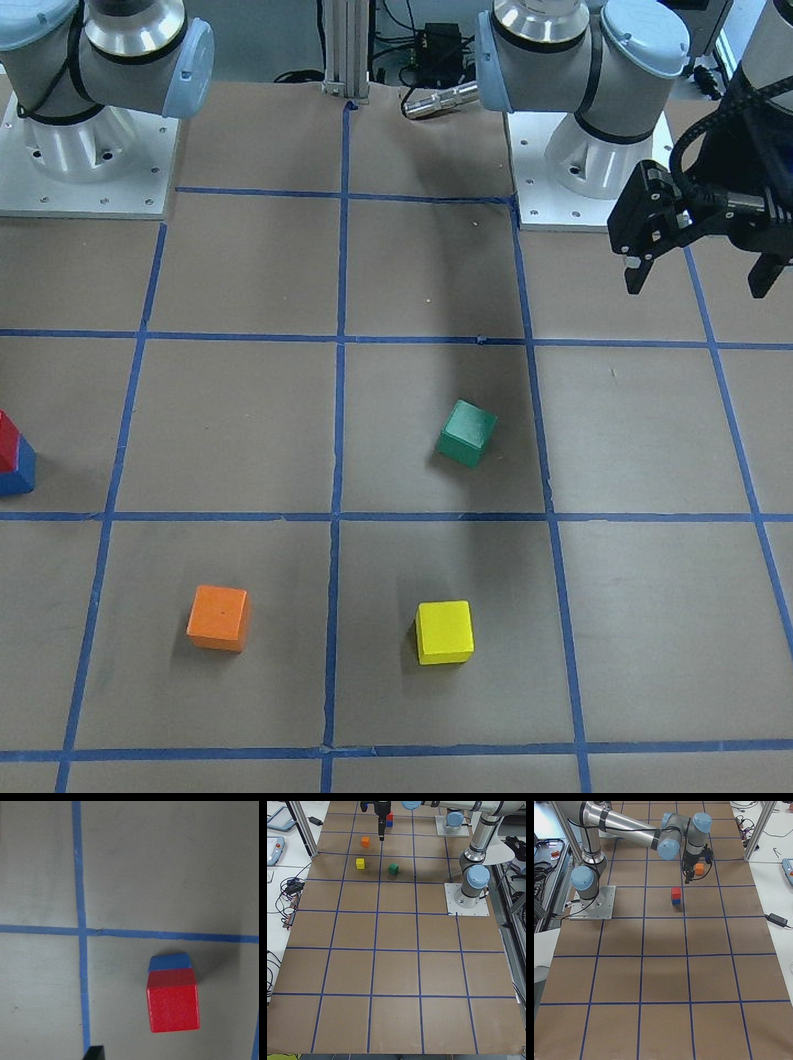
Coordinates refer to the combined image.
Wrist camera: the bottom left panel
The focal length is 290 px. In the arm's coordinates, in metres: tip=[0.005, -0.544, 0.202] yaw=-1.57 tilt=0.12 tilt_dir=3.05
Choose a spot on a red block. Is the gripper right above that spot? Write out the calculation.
Red block: at (174, 1007)
Spot straight below the gripper: (183, 981)
Error right in the image ≈ -0.009 m
Error up in the image ≈ -0.024 m
Image right, in the arm's axes = (cos(yaw), sin(yaw)) = (cos(-1.57), sin(-1.57)) = (0.001, -1.000)
Image up, in the arm's axes = (-sin(yaw), cos(yaw)) = (1.000, 0.001)
Move = error right × image right + error up × image up = -0.009 × (0.001, -1.000) + (-0.024) × (1.000, 0.001) = (-0.024, 0.009) m
Target = tip + move = (0.005, -0.544) + (-0.024, 0.009) = (-0.019, -0.535) m
Length of the move = √((-0.024)² + 0.009²) = 0.026 m
Lined up (within 0.02 m)? 0.026 ≥ 0.02, so no
